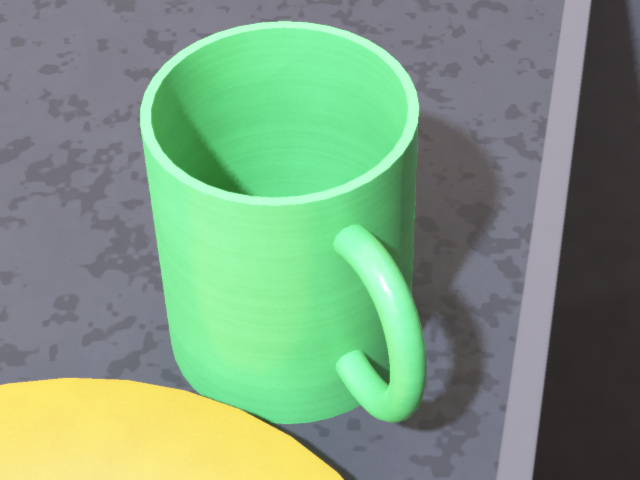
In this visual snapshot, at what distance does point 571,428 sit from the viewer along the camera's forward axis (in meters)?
0.382

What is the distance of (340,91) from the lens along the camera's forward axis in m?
0.453

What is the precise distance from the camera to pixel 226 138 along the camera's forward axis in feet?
1.527

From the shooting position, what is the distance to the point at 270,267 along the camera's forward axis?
1.332 ft

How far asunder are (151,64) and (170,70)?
0.154 metres

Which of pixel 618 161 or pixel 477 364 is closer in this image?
pixel 618 161

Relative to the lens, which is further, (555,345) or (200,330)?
(200,330)

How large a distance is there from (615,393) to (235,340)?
0.385 feet

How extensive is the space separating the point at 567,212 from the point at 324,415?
152mm

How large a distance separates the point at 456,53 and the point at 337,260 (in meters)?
0.195

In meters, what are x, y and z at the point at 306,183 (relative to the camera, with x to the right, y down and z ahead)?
(-0.004, -0.019, 0.486)

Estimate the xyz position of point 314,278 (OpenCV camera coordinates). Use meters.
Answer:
(-0.002, 0.011, 0.411)

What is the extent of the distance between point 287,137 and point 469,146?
96 mm

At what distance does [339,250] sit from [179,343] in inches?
3.20

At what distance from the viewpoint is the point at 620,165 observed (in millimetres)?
315

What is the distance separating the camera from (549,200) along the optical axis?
8.25 inches

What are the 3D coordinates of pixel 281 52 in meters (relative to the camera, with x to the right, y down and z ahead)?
(-0.012, -0.057, 0.447)

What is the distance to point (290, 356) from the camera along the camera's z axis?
433 mm

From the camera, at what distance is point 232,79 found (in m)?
0.450

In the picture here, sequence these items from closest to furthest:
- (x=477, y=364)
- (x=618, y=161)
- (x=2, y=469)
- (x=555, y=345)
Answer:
(x=618, y=161) → (x=555, y=345) → (x=2, y=469) → (x=477, y=364)

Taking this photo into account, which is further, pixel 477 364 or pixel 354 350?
pixel 477 364

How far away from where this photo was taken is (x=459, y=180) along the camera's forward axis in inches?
20.88

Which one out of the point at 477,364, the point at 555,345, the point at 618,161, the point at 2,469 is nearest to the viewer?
the point at 618,161
